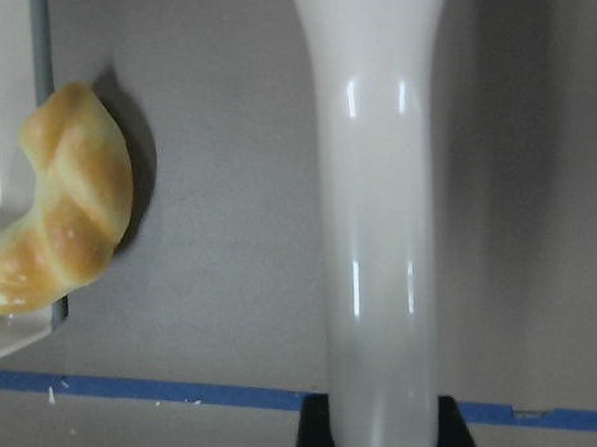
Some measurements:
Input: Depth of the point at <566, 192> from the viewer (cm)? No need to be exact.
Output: About 22 centimeters
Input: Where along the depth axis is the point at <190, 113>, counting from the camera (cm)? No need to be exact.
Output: About 23 centimeters
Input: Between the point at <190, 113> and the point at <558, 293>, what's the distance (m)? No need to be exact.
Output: About 0.16 meters
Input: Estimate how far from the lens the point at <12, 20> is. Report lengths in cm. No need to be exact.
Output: About 23 centimeters
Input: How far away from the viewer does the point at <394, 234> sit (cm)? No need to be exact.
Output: About 12 centimeters
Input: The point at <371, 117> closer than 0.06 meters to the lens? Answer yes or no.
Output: No
